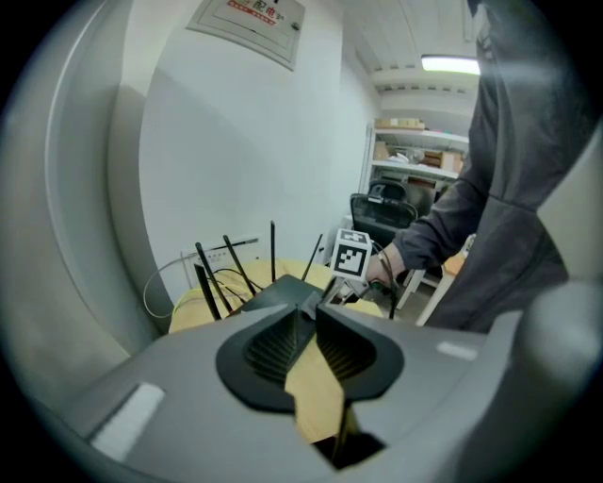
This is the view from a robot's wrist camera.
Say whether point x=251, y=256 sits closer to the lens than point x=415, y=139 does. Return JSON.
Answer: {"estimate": true}
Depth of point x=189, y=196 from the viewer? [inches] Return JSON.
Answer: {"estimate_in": 14.7}
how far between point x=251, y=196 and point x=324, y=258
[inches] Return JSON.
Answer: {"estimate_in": 44.1}
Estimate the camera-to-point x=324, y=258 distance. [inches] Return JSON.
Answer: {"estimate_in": 59.2}
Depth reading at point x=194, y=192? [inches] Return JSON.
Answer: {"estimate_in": 15.0}
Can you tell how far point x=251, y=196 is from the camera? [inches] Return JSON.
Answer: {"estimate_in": 21.3}
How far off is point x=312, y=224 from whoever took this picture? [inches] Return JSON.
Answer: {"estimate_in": 37.0}
